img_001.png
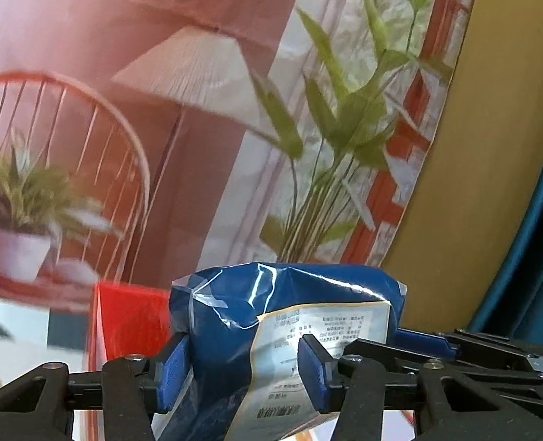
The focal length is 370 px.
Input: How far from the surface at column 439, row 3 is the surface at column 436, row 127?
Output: Approximately 27.7 cm
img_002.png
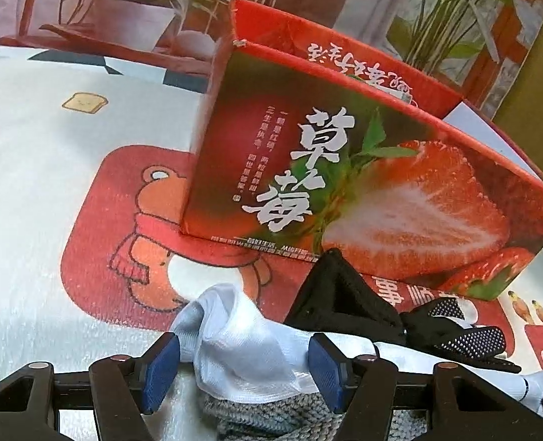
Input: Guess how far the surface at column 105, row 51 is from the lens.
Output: Approximately 53.6 cm
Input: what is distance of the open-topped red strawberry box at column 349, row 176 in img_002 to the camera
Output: Approximately 21.8 cm
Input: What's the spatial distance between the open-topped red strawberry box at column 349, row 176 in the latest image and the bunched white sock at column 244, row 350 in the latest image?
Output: Approximately 12.7 cm
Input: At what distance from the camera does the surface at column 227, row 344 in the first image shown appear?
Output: Approximately 12.9 cm
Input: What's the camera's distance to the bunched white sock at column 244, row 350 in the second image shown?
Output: Approximately 13.1 cm
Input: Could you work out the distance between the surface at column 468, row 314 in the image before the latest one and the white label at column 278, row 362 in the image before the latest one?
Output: Approximately 83.2 cm
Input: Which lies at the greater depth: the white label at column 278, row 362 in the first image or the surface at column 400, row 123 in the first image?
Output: The surface at column 400, row 123 in the first image
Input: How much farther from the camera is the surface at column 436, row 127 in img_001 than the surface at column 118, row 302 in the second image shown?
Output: 53.2 cm
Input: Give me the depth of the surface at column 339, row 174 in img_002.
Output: Approximately 21.7 cm
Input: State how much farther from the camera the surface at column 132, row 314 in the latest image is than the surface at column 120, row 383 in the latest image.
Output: Approximately 10.4 cm
